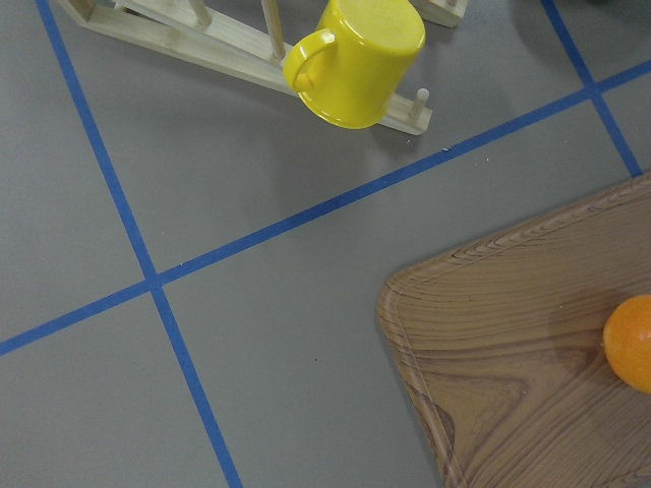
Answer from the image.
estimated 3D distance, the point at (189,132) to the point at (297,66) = 138 millimetres
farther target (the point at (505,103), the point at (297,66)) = the point at (505,103)
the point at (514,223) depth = 383 millimetres
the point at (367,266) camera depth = 380 millimetres
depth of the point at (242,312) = 377 millimetres
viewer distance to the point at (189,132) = 391 millimetres
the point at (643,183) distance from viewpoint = 374 millimetres
